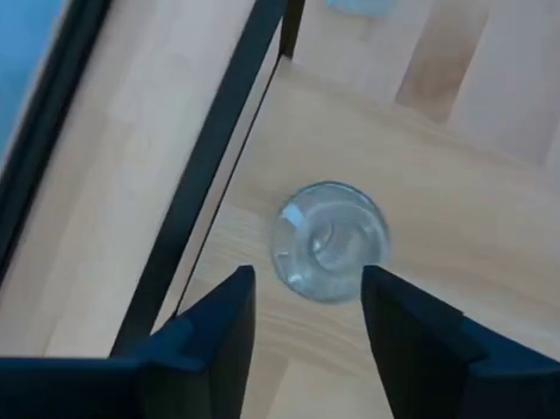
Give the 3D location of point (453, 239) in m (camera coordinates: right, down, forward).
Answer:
(0.129, 0.022, 0.288)

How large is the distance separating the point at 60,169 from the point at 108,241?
7.1 cm

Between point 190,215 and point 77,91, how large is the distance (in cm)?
24.2

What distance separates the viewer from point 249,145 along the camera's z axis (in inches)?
11.07

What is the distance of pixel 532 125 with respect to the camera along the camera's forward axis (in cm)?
33.7

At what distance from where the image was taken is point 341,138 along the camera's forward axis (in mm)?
283

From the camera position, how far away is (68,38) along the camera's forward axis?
0.975 ft

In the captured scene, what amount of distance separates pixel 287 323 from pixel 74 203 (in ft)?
0.65

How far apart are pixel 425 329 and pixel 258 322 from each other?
0.734 ft

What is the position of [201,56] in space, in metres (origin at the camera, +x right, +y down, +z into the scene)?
(-0.065, -0.127, 0.319)

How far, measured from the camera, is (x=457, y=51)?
333 mm

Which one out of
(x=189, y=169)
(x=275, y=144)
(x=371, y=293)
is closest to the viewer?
(x=371, y=293)

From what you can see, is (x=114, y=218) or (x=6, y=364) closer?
(x=6, y=364)

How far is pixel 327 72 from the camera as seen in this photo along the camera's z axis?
32.5 centimetres

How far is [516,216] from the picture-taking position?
29.1cm

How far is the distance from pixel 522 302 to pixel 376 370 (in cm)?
12.2

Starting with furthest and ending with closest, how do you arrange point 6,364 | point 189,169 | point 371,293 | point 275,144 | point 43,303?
point 43,303 > point 275,144 > point 189,169 > point 371,293 > point 6,364

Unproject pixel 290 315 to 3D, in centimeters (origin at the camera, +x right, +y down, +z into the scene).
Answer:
(0.8, 7.8, 28.2)

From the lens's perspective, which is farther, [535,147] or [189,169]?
[535,147]

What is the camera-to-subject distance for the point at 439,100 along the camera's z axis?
0.33 metres

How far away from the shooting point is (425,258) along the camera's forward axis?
0.29 m

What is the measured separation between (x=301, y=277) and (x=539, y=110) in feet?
0.84

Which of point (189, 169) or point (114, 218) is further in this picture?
point (114, 218)
